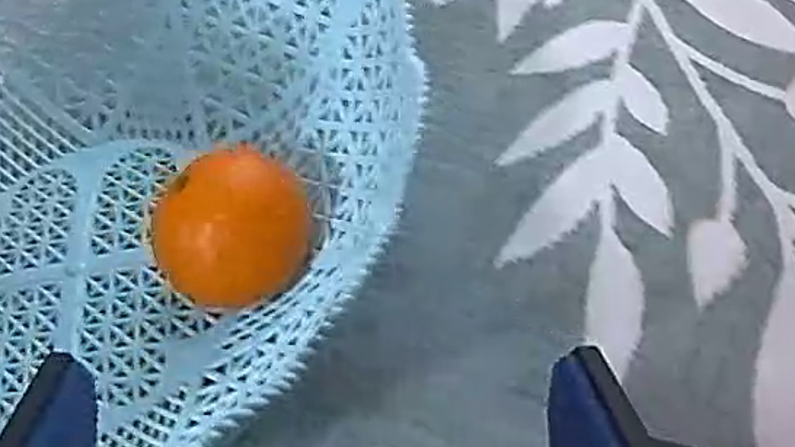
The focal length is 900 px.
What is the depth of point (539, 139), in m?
0.232
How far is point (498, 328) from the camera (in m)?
0.198
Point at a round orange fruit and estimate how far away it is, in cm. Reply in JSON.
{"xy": [229, 222], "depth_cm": 20.3}
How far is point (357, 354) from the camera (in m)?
0.204
